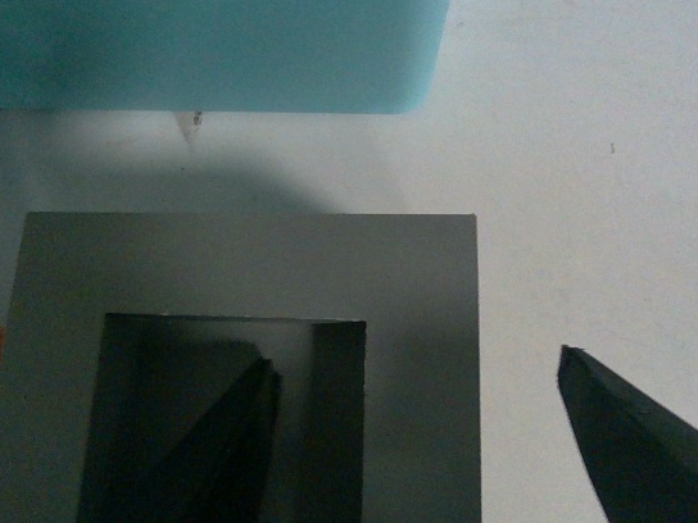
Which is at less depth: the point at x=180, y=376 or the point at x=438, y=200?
point at x=180, y=376
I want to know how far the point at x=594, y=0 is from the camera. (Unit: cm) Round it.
19
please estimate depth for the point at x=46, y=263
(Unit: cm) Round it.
10
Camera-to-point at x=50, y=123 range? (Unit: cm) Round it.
20
